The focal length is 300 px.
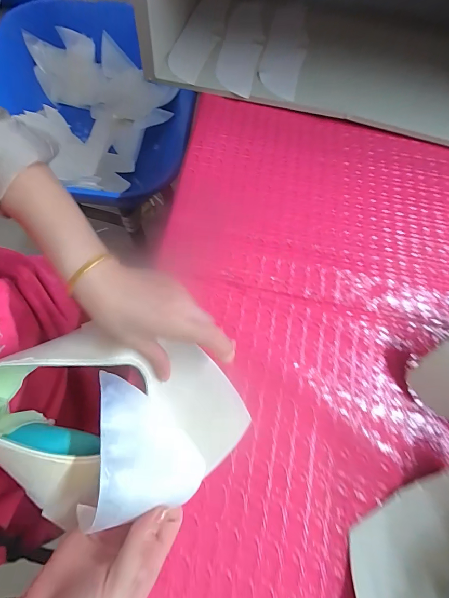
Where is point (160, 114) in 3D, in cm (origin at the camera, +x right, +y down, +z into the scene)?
(-16.7, -49.2, 70.7)

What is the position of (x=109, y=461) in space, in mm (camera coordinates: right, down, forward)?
(-82, 109, 220)

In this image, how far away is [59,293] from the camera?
0.412m

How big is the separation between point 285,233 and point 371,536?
0.277 metres

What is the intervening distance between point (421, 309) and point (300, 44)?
428 millimetres

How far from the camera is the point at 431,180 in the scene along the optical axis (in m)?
0.411

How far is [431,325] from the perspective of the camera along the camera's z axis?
35.3cm

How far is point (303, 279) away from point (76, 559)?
0.301 metres

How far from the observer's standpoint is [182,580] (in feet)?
0.862

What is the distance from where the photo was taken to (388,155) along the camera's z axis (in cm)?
41.6

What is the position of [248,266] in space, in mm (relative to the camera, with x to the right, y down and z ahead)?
(24, -41, 339)

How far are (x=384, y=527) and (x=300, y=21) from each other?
0.661m

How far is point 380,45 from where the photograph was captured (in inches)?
18.42

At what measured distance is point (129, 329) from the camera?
236 millimetres

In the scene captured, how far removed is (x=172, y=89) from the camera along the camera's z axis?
0.702 meters

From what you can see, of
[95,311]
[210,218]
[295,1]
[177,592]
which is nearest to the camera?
[95,311]

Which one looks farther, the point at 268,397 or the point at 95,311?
the point at 268,397

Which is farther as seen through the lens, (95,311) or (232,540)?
(232,540)

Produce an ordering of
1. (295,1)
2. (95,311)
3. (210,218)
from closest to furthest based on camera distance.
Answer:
(95,311)
(210,218)
(295,1)

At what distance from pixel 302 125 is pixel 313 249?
0.195 m

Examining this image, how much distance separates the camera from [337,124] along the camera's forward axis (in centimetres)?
41.5

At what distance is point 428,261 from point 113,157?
0.702 meters

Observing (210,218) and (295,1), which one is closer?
(210,218)
